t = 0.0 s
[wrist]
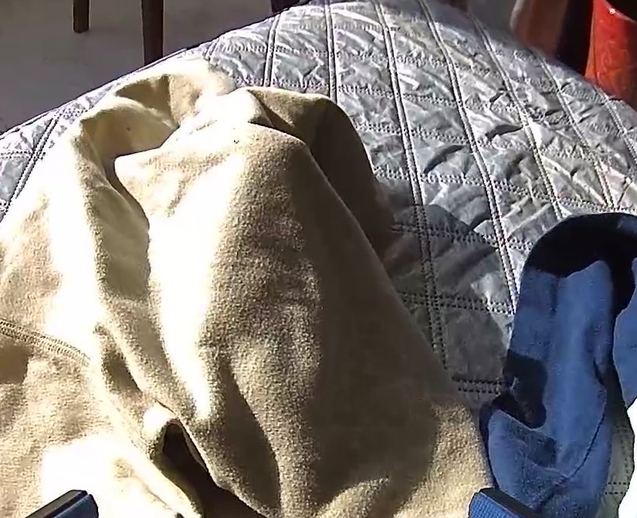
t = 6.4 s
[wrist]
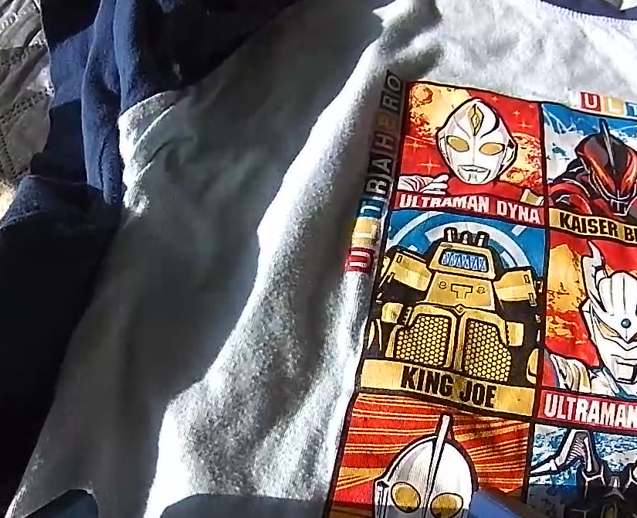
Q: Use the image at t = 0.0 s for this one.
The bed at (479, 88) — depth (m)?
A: 0.444m.
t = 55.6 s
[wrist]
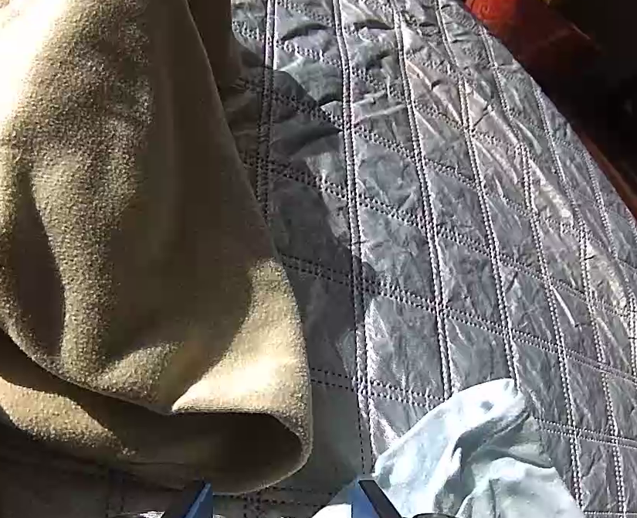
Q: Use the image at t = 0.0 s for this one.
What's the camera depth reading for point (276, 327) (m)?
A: 0.210m.
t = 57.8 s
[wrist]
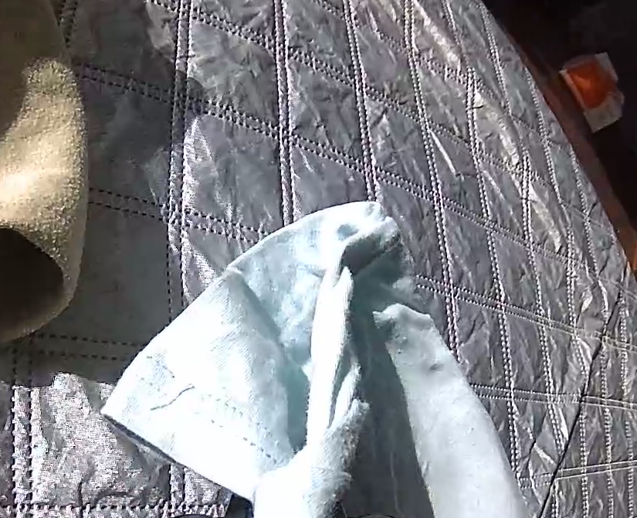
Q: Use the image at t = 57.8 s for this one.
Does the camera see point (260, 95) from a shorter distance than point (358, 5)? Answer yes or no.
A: Yes.
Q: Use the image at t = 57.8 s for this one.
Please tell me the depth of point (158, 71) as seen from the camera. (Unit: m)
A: 0.208m.
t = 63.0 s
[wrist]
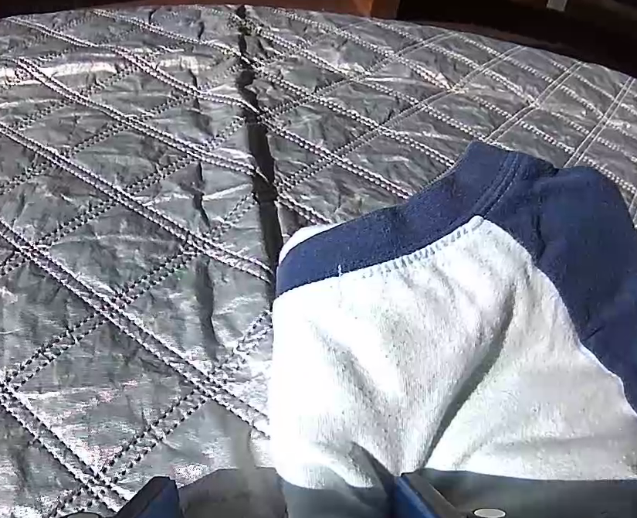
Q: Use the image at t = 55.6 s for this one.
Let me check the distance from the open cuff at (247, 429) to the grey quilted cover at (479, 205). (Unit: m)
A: 0.225m.
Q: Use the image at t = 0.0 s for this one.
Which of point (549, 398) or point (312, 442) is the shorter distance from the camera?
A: Point (312, 442).
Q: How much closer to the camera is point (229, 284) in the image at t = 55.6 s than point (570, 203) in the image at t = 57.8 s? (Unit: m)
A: 0.224m.
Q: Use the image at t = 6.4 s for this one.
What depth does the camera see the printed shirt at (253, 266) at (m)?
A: 0.182m.
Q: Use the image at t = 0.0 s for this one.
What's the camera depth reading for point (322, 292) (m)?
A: 0.226m.
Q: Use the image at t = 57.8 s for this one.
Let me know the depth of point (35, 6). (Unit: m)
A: 0.151m.
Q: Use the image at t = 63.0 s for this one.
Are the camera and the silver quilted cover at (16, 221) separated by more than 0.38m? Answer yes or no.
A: No.
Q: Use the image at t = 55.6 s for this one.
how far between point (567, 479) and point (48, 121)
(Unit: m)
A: 0.298m.
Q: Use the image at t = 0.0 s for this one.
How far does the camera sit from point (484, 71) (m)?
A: 0.464m.
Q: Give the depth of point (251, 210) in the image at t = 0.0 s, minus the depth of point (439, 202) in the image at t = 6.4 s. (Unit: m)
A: 0.037m.
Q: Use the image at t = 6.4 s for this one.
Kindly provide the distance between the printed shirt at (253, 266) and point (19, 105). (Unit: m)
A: 0.167m.
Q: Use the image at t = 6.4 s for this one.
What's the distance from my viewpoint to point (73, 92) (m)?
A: 0.239m.
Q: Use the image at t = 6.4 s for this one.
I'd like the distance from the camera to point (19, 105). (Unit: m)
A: 0.254m.
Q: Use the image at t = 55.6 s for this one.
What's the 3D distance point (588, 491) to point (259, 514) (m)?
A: 0.207m.
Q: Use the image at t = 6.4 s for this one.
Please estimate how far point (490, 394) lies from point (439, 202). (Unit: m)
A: 0.068m.
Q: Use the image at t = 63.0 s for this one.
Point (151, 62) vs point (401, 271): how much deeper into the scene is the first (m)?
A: 0.191m.
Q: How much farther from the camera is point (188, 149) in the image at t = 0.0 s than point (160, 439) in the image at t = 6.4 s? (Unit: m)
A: 0.098m.
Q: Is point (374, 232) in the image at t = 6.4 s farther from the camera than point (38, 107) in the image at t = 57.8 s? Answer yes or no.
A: Yes.
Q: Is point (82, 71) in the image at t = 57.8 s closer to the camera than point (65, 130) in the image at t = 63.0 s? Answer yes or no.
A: Yes.
